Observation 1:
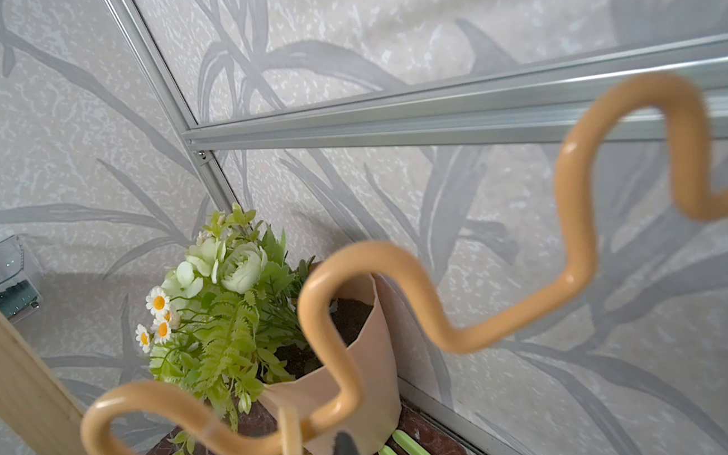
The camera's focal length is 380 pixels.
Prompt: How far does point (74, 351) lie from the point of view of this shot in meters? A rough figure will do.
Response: 0.55 m.

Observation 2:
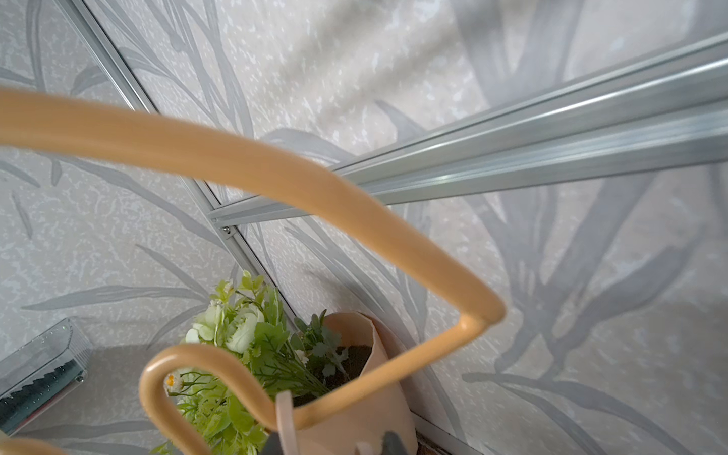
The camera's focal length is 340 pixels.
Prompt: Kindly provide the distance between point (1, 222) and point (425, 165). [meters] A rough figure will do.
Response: 0.66 m.

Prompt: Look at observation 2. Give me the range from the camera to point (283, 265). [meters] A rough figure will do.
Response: 0.61 m.

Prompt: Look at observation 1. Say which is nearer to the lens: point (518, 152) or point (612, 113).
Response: Point (612, 113).

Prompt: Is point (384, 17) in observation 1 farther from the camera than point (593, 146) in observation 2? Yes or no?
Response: Yes.

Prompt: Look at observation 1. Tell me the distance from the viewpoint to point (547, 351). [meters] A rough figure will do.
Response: 0.36 m.

